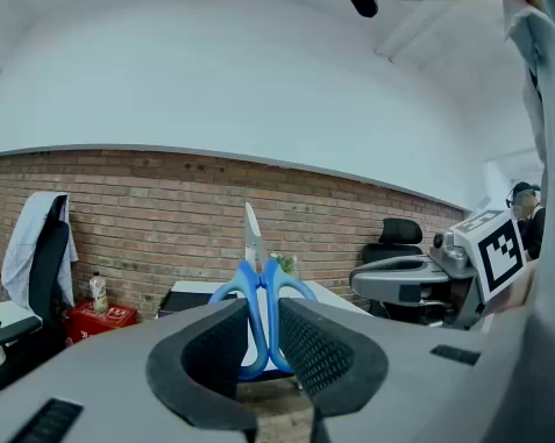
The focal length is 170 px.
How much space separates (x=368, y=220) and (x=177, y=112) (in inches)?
57.00

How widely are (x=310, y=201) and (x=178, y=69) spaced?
3.833ft

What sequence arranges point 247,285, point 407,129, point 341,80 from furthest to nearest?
1. point 407,129
2. point 341,80
3. point 247,285

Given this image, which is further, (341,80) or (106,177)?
(341,80)

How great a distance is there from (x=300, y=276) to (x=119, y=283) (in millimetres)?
1126

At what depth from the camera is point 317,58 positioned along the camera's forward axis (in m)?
0.99

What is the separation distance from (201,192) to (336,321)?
997 millimetres

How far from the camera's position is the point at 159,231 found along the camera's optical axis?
86.4cm

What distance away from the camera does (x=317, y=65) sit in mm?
992

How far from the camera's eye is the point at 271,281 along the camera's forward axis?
0.416 feet

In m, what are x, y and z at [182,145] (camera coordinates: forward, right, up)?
(0.770, -0.479, 0.383)

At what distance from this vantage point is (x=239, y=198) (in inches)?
39.31

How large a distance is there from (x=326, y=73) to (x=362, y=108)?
14.26 inches

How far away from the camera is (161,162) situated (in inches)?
33.97

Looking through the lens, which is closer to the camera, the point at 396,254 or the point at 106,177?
the point at 106,177

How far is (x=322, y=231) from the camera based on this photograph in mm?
1161

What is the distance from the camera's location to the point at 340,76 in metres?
1.05

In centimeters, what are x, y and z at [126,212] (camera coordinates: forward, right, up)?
(80.5, -86.2, 4.6)

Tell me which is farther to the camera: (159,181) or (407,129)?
(407,129)

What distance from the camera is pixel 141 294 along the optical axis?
827mm

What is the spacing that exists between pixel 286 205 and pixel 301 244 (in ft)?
0.88

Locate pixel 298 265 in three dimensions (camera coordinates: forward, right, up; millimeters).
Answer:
(1107, 134, -281)

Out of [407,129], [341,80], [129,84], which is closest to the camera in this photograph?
[129,84]
